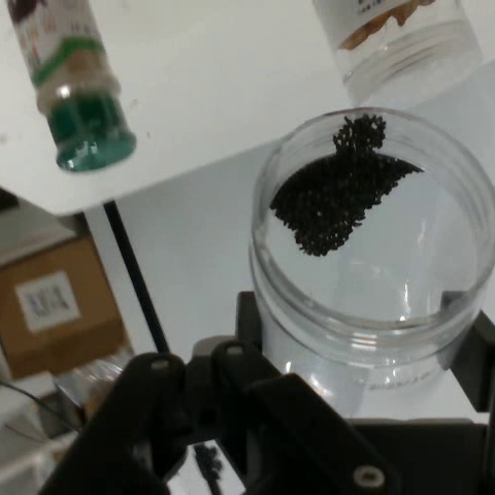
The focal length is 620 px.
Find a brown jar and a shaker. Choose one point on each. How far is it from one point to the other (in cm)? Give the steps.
Brown jar: pixel (400, 36), depth ~ 27.5 cm
Shaker: pixel (75, 81), depth ~ 27.1 cm
Offset in the image plane ~ 14.2 cm
Depth offset = 27.5 - 27.1 = 0.4 cm
Straight-line distance = sqrt(offset in the image plane**2 + depth offset**2) = sqrt(14.2**2 + 0.4**2) = 14.2 cm
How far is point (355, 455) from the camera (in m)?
0.096
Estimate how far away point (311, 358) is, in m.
0.163
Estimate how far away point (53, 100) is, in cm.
27.2
